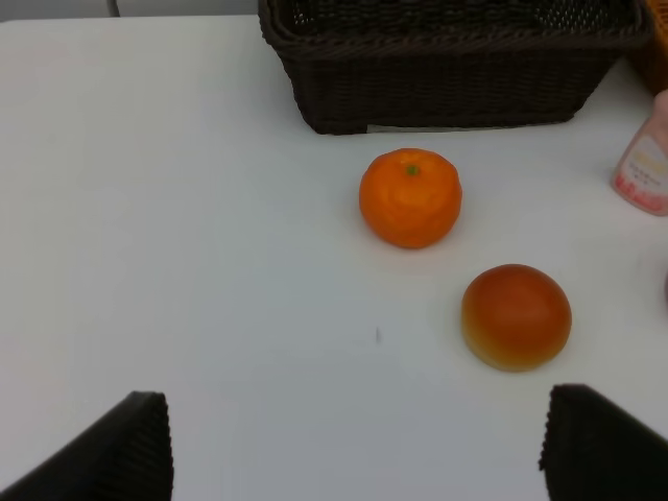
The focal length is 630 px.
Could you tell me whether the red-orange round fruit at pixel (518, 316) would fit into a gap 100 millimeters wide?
yes
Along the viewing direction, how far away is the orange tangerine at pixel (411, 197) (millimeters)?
411 millimeters
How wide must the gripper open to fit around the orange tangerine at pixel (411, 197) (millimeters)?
68 millimeters
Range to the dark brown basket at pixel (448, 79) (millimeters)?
457 millimeters
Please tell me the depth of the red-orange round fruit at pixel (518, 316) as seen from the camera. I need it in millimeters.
355 millimeters
